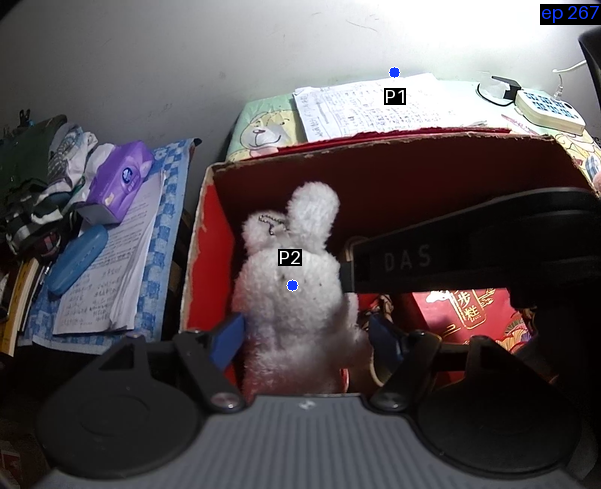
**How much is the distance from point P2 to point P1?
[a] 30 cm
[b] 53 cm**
[b]

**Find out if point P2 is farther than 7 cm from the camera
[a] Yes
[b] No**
[a]

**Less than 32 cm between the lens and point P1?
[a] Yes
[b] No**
[b]

